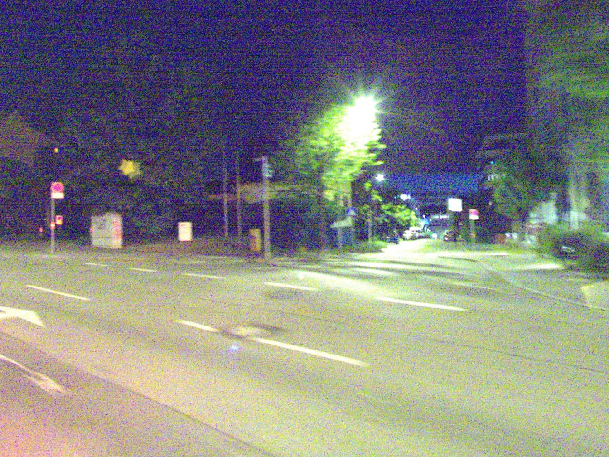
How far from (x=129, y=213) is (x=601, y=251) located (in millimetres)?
18946

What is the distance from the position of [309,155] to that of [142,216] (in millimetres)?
9085

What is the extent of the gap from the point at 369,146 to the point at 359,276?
13604 millimetres

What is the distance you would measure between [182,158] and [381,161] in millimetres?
10159

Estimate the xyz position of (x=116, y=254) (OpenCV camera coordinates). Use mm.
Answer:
(-7313, 984, 17583)

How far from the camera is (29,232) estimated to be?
32712 millimetres

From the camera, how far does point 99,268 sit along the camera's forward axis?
13.1m

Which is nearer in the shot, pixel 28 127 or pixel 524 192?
pixel 524 192

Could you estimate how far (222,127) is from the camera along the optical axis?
24.2m

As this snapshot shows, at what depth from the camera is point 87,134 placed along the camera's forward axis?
65.7 feet

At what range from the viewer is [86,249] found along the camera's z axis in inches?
839

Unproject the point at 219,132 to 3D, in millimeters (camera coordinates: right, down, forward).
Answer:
(-4661, -5132, 24632)

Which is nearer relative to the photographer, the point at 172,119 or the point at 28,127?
the point at 172,119

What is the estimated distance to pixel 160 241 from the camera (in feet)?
74.1

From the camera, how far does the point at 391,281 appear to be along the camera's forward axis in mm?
9975

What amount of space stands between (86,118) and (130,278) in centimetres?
1474

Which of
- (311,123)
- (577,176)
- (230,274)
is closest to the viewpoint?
(230,274)

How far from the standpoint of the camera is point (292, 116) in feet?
78.3

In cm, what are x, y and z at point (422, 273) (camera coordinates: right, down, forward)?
(321, 117, 1233)

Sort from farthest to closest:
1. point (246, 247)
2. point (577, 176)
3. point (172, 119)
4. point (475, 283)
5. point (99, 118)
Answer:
point (577, 176), point (246, 247), point (172, 119), point (99, 118), point (475, 283)

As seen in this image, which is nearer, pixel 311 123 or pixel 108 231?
pixel 108 231

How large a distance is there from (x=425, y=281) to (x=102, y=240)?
1748 centimetres

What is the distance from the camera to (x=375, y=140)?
2378 centimetres
